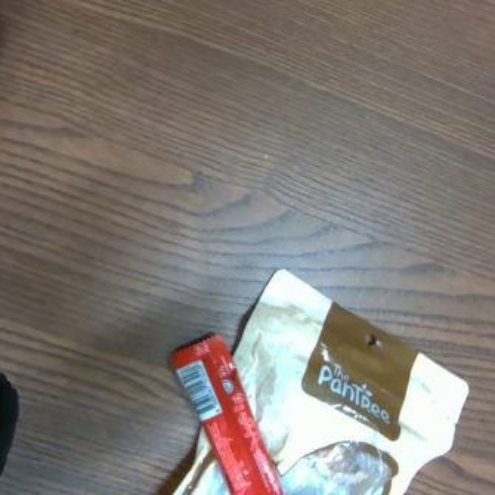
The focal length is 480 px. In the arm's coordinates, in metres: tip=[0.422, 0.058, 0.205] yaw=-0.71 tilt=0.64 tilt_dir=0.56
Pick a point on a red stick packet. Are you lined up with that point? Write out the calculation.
Red stick packet: at (203, 362)
Going straight down, the gripper lands at: (187, 335)
Error right in the image ≈ 0.009 m
Error up in the image ≈ -0.015 m
Image right, in the arm's axes = (cos(yaw), sin(yaw)) = (cos(-0.71), sin(-0.71)) = (0.758, -0.652)
Image up, in the arm's axes = (-sin(yaw), cos(yaw)) = (0.652, 0.758)
Move = error right × image right + error up × image up = 0.009 × (0.758, -0.652) + (-0.015) × (0.652, 0.758) = (-0.003, -0.017) m
Target = tip + move = (0.422, 0.058) + (-0.003, -0.017) = (0.419, 0.041) m
Length of the move = √((-0.003)² + (-0.017)²) = 0.017 m
Lined up (within 0.02 m)? 0.017 < 0.02, so yes
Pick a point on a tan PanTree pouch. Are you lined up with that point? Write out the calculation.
Tan PanTree pouch: at (356, 404)
Going straight down, the gripper lands at: (187, 335)
Error right in the image ≈ 0.100 m
Error up in the image ≈ -0.039 m
Image right, in the arm's axes = (cos(yaw), sin(yaw)) = (cos(-0.71), sin(-0.71)) = (0.758, -0.652)
Image up, in the arm's axes = (-sin(yaw), cos(yaw)) = (0.652, 0.758)
Move = error right × image right + error up × image up = 0.100 × (0.758, -0.652) + (-0.039) × (0.652, 0.758) = (0.050, -0.095) m
Target = tip + move = (0.422, 0.058) + (0.050, -0.095) = (0.472, -0.037) m
Length of the move = √(0.050² + (-0.095)²) = 0.107 m
Lined up (within 0.02 m)? 0.107 ≥ 0.02, so no
